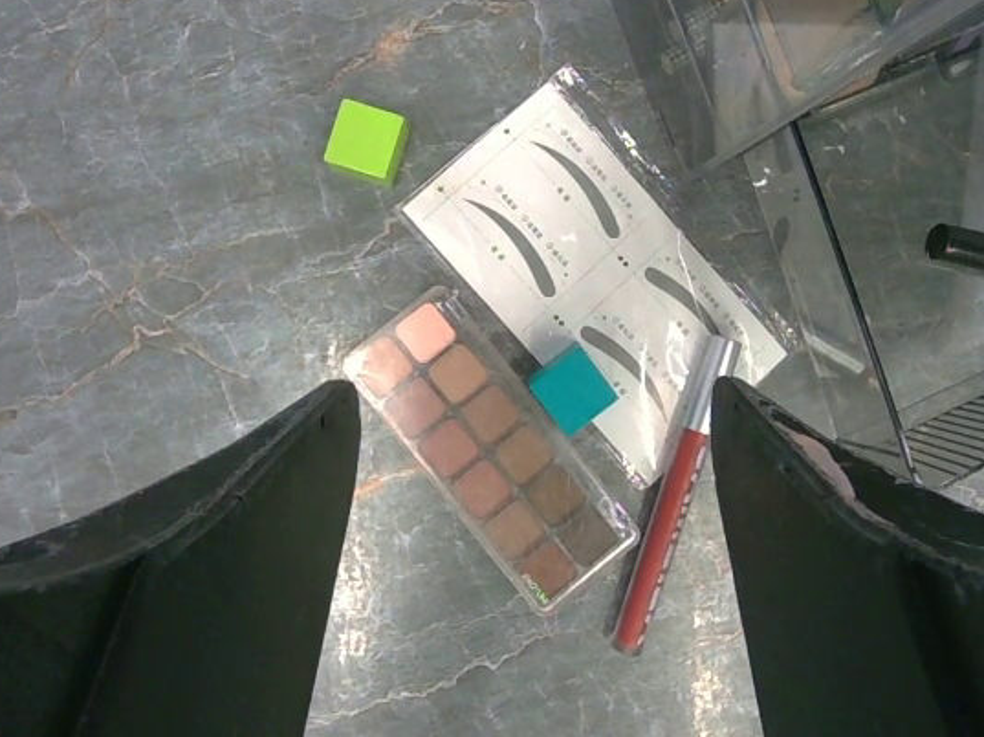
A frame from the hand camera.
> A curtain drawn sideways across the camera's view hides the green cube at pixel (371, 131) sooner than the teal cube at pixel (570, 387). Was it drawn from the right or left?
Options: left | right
left
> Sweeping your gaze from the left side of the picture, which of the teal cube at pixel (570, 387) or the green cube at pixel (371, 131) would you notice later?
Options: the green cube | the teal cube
the teal cube
